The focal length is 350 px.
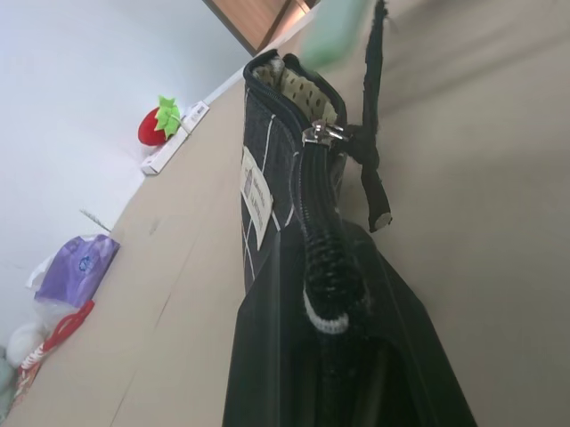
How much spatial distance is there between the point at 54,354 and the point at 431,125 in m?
0.515

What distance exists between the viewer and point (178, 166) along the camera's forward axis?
63.3cm

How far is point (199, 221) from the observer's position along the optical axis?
37.2 cm

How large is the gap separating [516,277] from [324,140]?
81 millimetres

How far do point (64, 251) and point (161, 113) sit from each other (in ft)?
1.092

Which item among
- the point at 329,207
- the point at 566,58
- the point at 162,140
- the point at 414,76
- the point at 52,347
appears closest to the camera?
the point at 329,207

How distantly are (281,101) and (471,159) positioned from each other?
0.094m

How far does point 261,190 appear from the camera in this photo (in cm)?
14.5

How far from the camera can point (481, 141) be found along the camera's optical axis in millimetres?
162

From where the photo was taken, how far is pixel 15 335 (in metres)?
0.499

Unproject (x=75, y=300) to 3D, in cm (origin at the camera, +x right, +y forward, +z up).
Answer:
(-28.6, 47.7, -11.7)

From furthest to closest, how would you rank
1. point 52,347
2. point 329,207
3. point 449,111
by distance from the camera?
point 52,347, point 449,111, point 329,207

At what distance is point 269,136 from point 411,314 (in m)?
0.091

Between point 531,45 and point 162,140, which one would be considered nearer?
point 531,45

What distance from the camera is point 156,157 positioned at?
0.720 metres

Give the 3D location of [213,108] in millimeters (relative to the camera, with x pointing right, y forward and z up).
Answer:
(-149, 740, 225)

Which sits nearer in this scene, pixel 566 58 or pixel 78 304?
pixel 566 58

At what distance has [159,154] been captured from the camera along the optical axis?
722mm

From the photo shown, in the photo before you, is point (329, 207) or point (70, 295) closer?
point (329, 207)

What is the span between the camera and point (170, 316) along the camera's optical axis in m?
0.287

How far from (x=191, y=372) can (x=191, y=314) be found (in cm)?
5.3

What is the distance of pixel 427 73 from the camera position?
0.229m

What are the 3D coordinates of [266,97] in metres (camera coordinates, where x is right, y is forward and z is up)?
(-0.007, 0.136, 0.046)
